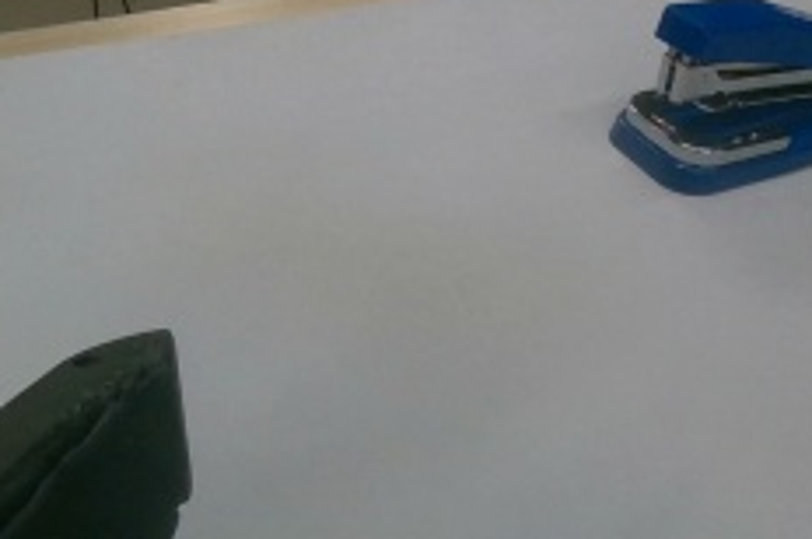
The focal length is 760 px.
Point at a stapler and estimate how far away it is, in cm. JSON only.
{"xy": [782, 92], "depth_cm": 29.7}
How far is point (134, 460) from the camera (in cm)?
7.9
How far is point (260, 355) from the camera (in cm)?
21.8
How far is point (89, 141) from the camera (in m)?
0.304
